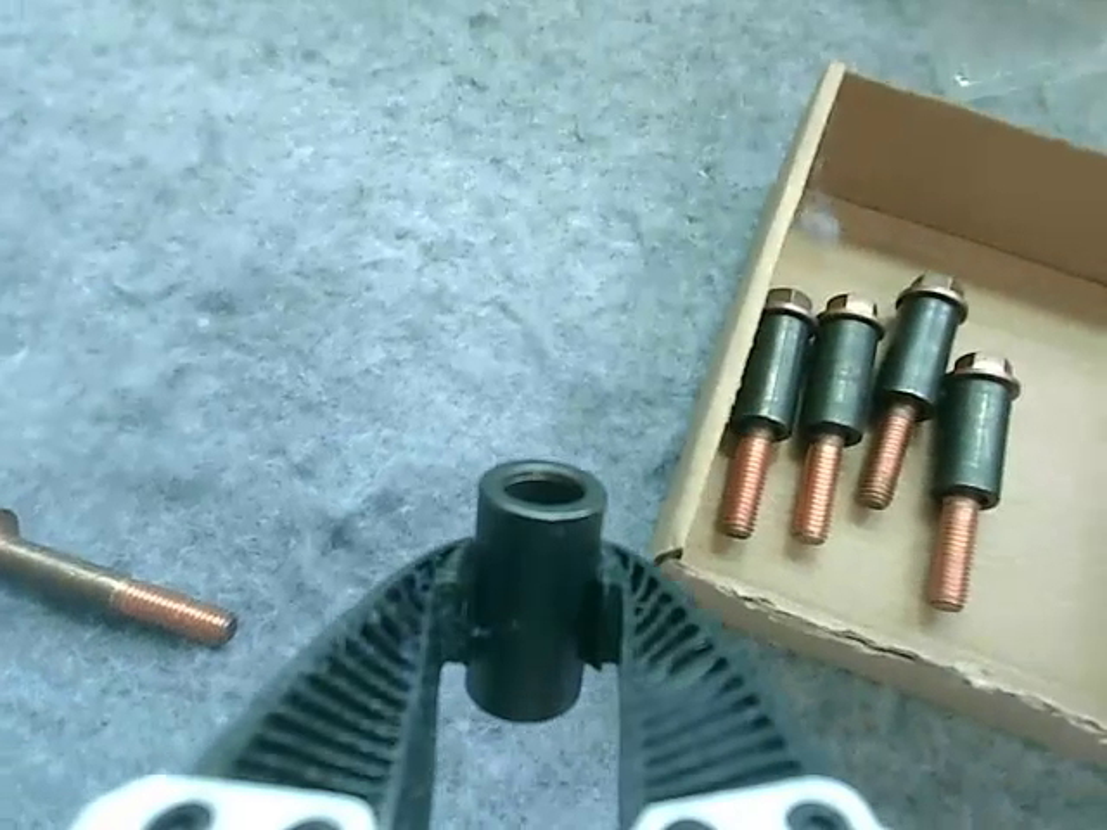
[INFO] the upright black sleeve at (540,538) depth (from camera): 113 mm
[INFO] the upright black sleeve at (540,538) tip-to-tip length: 41 mm
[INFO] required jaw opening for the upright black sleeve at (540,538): 19 mm
